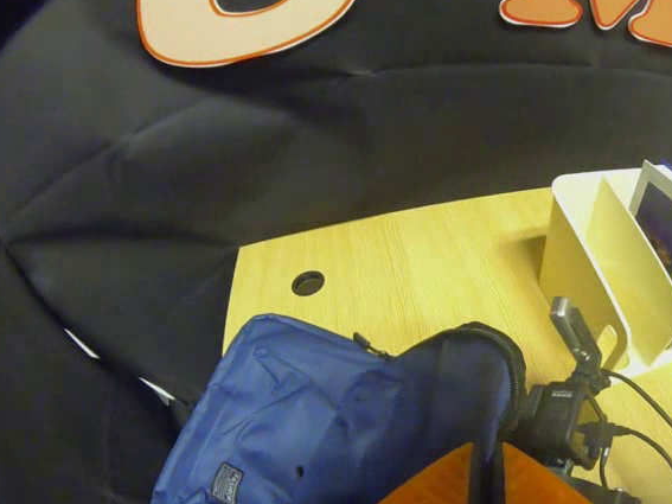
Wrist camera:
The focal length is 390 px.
> How far back from the lens is the schoolbag @ (280,429)?
(A) 74.7 cm
(B) 16.0 cm
(C) 161.7 cm
(D) 34.5 cm
(D) 34.5 cm
> What is the distance between the camera and the bookshelf @ (621,263)?
(A) 39.2 cm
(B) 25.0 cm
(C) 96.7 cm
(D) 61.6 cm
(A) 39.2 cm
> In this picture, how far from the camera is the table @ (433,269)?
(A) 29.5 cm
(B) 14.7 cm
(C) 59.4 cm
(D) 119.5 cm
(C) 59.4 cm
> the depth at the point at (320,170)?
(A) 61.1 cm
(B) 34.6 cm
(A) 61.1 cm
> How far does the schoolbag @ (280,429) sit from the point at (497,174)?
(A) 57.2 cm
(B) 34.4 cm
(C) 12.5 cm
(D) 20.7 cm
(A) 57.2 cm
> If I'm looking through this camera, how far away is the point at (497,174)?
(A) 104.4 cm
(B) 62.5 cm
(C) 174.5 cm
(B) 62.5 cm
> what depth is the point at (610,69) at
(A) 41.0 cm
(B) 188.9 cm
(C) 113.5 cm
(D) 68.2 cm
(A) 41.0 cm
